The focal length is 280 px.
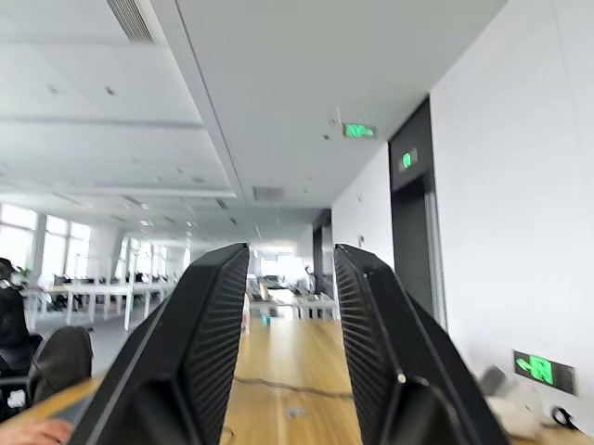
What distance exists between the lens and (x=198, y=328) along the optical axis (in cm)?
6.0

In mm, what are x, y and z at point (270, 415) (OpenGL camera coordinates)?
(-61, -380, -601)

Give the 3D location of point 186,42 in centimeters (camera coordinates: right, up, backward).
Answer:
(-55.2, 95.7, -137.1)

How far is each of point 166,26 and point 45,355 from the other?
141.7 cm

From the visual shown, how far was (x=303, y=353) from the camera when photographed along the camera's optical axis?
39.53 inches

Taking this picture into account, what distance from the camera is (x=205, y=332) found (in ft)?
0.203

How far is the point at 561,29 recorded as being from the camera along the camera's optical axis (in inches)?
37.95

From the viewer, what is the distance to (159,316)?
6.1 centimetres

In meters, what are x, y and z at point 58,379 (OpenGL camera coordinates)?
(-0.706, -0.415, -0.814)

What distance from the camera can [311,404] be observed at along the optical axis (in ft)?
2.142

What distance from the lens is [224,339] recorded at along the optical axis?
0.072 meters

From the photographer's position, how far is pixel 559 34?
0.973m

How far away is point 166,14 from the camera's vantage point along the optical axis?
4.043ft
